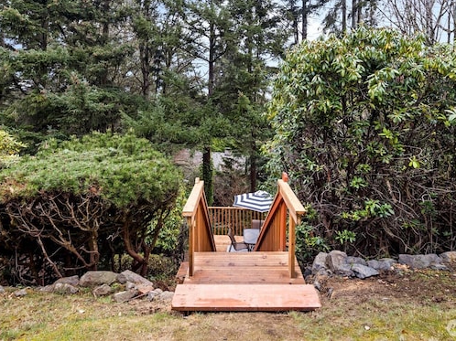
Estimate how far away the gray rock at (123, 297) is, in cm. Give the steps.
Endpoints: (112, 298), (137, 293)
True span: about 25.3 cm
Apparent span = sqrt((137 - 112)^2 + (298 - 293)^2) = 25 px
Focal length: about 300 px
Distance = focal length * true span / apparent span = 300 * 25.3 / 25 = 303.6 cm
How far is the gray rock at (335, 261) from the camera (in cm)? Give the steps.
Endpoints: (336, 250), (336, 272)
True span: about 26.4 cm
Apparent span = 272 - 250 = 22 px
Distance = focal length * true span / apparent span = 300 * 26.4 / 22 = 360.0 cm
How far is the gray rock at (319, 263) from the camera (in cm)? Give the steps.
Endpoints: (319, 252), (319, 271)
True span: about 23.2 cm
Apparent span = 271 - 252 = 19 px
Distance = focal length * true span / apparent span = 300 * 23.2 / 19 = 366.3 cm
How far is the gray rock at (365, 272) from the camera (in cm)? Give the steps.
Endpoints: (351, 266), (378, 274)
True span: about 32.1 cm
Apparent span = sqrt((378 - 351)^2 + (274 - 266)^2) = 28 px
Distance = focal length * true span / apparent span = 300 * 32.1 / 28 = 343.9 cm
